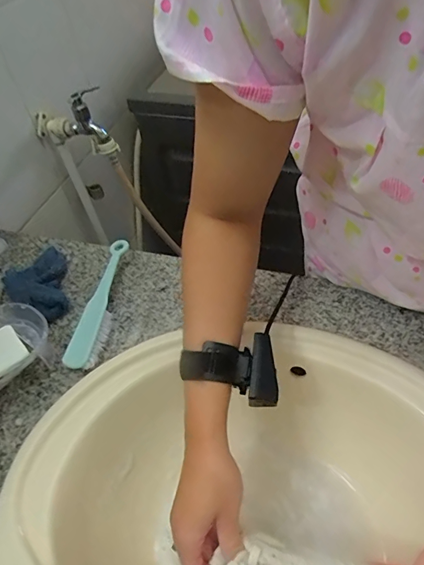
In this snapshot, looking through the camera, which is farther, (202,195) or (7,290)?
(7,290)

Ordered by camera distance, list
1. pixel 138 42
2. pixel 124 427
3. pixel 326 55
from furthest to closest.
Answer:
1. pixel 138 42
2. pixel 124 427
3. pixel 326 55

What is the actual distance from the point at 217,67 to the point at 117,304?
38.7 centimetres

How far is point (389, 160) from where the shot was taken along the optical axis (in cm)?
26.0

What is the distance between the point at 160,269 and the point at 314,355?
0.258 m

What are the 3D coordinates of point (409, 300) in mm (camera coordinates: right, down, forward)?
(222, 20, 454)

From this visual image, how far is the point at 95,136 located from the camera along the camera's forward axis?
2.566ft

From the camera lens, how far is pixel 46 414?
1.557 feet

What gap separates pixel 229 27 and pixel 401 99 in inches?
4.09

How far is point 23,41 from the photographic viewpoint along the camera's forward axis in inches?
30.93

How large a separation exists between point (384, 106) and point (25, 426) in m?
0.479

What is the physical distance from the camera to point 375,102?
10.07 inches

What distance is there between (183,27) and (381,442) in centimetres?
49.9

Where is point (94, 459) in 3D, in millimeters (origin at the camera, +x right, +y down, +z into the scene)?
(-136, 204, 470)

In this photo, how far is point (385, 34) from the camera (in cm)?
21.9

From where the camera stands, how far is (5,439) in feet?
1.542

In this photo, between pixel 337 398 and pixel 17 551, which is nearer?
pixel 17 551

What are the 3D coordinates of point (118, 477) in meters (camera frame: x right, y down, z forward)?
(-0.113, 0.238, 0.492)

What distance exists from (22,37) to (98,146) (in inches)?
9.14

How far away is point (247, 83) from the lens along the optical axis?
0.255 metres

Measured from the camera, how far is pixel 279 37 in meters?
0.226

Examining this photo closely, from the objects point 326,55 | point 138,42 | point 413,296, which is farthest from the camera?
point 138,42

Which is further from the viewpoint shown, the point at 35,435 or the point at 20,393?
the point at 20,393
